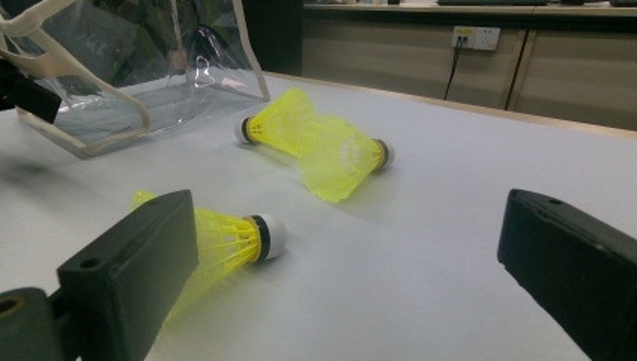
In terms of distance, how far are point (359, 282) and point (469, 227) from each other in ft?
0.295

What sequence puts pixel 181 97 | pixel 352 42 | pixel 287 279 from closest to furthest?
1. pixel 287 279
2. pixel 181 97
3. pixel 352 42

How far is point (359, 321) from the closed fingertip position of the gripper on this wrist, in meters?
0.078

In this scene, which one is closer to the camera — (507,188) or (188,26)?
(507,188)

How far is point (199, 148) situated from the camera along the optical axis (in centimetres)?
33.4

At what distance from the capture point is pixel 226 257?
0.539 ft

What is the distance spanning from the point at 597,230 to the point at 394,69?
5.169 feet

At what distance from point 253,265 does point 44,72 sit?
0.238 m

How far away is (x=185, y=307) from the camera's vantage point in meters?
0.166

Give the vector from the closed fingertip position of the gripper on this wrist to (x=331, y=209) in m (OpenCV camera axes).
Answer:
(0.001, 0.015, 0.125)

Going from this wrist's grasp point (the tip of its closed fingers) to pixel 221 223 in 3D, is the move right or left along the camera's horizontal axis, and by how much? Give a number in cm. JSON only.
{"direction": "left", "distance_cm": 5.8}

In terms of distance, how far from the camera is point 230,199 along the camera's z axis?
252 mm

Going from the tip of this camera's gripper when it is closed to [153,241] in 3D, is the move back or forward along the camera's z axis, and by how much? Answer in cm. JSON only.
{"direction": "back", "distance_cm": 5.2}

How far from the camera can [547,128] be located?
0.360m

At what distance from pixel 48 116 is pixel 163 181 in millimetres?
109

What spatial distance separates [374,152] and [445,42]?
4.319 ft

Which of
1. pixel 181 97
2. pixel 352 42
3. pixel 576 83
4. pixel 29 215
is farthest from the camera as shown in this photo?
pixel 352 42

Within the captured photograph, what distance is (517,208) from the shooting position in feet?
0.282

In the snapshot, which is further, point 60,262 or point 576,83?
point 576,83

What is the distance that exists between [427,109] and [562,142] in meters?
0.153

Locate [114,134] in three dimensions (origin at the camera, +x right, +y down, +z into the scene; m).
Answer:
(-0.209, -0.047, 0.334)

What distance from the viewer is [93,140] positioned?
0.347 m

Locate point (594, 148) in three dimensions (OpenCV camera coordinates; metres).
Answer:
(0.268, -0.031, 0.314)

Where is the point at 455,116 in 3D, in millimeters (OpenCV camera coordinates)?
(169, -77, 398)

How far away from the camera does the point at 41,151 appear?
1.095 ft

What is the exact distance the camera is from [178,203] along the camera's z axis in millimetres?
72

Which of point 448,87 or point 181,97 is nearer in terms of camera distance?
point 181,97
